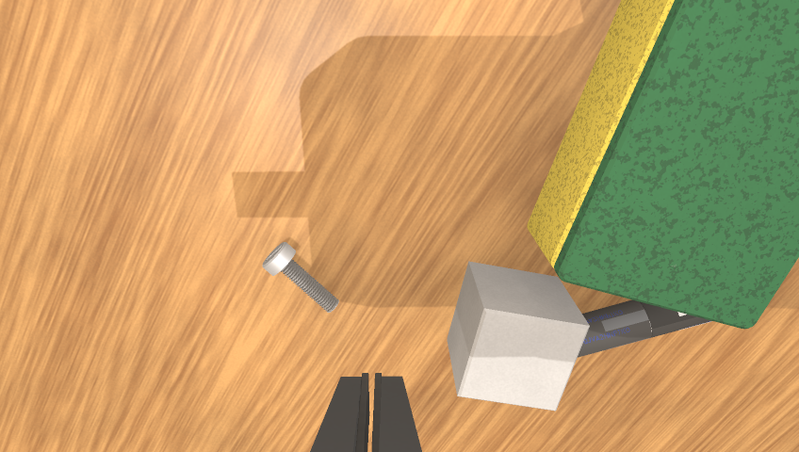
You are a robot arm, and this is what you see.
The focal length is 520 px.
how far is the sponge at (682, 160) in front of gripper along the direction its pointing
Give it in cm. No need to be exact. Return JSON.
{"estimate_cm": 6}
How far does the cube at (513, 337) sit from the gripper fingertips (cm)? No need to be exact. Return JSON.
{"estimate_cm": 8}
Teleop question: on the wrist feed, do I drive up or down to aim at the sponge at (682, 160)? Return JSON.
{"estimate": "up"}
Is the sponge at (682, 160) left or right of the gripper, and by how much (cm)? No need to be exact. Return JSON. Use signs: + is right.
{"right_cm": 8}
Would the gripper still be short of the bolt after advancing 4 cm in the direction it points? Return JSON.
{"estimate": true}
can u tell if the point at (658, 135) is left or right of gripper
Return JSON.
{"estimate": "right"}
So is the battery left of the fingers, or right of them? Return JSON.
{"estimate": "right"}
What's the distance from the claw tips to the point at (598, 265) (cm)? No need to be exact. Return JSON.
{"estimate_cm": 8}
